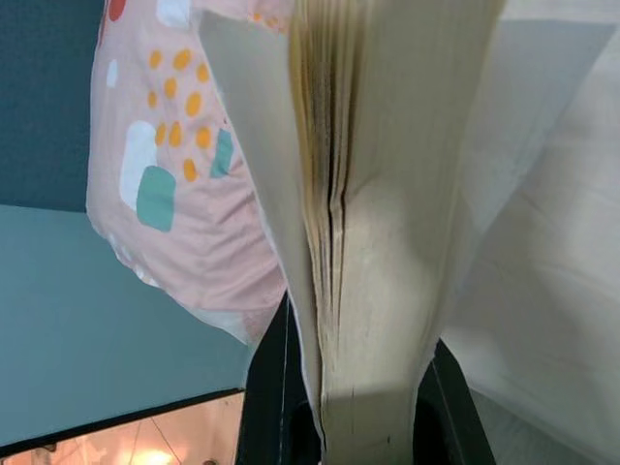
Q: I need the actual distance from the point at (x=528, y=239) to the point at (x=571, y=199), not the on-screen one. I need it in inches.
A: ~1.1in
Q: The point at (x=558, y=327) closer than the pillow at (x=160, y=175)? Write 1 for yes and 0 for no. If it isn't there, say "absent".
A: 1
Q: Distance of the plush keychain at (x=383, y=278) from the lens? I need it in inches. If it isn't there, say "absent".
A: absent
